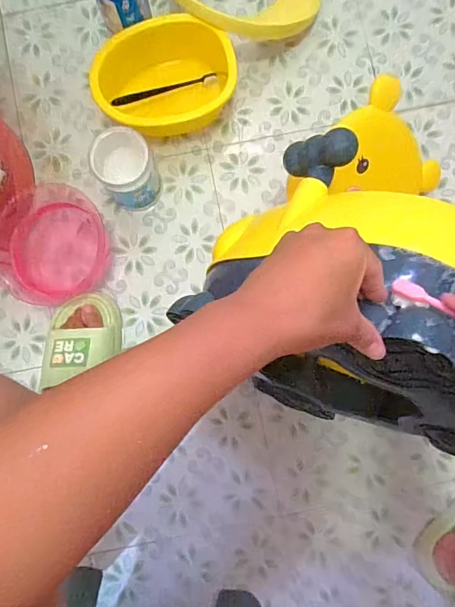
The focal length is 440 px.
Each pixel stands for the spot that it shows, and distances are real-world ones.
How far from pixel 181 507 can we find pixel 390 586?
344 mm

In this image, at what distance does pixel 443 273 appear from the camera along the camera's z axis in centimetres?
34.0

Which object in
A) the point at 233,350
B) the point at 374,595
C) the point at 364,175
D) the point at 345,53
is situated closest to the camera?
the point at 233,350

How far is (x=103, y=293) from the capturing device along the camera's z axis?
696 millimetres

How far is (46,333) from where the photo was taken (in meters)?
0.709

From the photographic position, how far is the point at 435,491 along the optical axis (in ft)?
2.250

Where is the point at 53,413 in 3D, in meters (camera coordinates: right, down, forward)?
(-0.089, 0.056, 0.223)

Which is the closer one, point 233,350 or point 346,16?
point 233,350

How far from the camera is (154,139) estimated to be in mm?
723

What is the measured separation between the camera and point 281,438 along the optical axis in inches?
27.25

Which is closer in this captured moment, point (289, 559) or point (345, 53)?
point (289, 559)

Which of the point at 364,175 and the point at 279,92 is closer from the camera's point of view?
the point at 364,175

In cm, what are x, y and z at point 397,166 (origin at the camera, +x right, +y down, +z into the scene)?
(24.3, -19.6, 62.5)

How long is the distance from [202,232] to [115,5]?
34.1 cm

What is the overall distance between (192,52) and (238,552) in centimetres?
79.2

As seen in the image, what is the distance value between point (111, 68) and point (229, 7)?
0.264 meters

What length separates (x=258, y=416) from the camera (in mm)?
694

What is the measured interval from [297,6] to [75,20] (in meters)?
0.380

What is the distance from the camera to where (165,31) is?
0.664 metres

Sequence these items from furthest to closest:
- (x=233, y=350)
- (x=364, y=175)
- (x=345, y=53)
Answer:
(x=345, y=53), (x=364, y=175), (x=233, y=350)

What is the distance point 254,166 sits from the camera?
727 millimetres

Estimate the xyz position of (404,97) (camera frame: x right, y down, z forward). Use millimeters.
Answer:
(302, -350, 744)

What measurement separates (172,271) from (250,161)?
22.5cm
